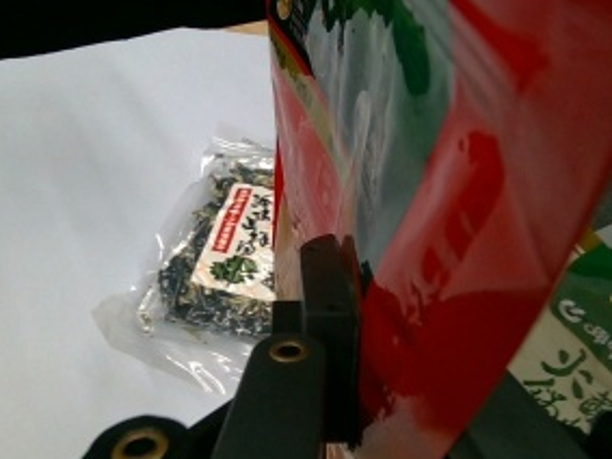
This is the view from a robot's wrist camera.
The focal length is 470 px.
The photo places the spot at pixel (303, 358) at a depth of 2.8 inches.
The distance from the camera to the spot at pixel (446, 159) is 2.2 inches.
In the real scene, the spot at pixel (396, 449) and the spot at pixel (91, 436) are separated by 11.1 inches, point to point.
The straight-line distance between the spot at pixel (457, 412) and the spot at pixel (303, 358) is 0.9 inches.
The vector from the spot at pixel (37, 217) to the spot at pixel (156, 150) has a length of 5.1 inches.
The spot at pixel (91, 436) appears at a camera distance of 11.4 inches.
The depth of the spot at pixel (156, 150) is 18.6 inches.
